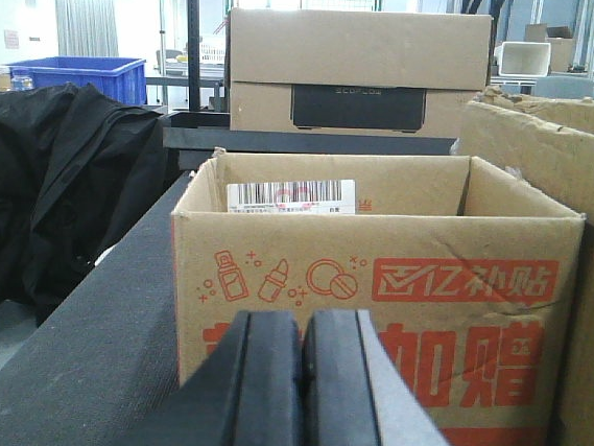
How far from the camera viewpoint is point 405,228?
0.773ft

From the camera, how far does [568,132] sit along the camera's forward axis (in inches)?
10.62

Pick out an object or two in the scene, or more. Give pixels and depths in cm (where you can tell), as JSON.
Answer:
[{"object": "blue bin", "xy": [79, 74]}, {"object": "black label", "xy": [358, 108], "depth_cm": 90.1}]

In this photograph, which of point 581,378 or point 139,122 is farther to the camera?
point 139,122

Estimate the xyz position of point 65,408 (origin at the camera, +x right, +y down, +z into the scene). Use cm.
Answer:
(-14.7, 11.8, 33.6)

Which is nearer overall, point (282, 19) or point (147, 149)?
point (282, 19)

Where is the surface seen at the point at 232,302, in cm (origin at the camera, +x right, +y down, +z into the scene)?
(-3.1, 3.7, 24.5)

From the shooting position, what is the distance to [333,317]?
98 mm

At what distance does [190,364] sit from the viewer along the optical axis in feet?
0.83

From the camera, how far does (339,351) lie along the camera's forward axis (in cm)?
8.8

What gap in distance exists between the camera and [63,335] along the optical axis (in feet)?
1.37

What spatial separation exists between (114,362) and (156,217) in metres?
0.34

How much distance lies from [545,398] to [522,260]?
0.08 metres

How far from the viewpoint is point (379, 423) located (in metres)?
0.07

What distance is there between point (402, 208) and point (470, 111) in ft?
0.34

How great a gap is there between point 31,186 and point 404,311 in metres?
1.03

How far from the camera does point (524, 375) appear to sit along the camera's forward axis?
0.26m

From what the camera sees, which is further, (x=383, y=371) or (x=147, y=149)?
(x=147, y=149)
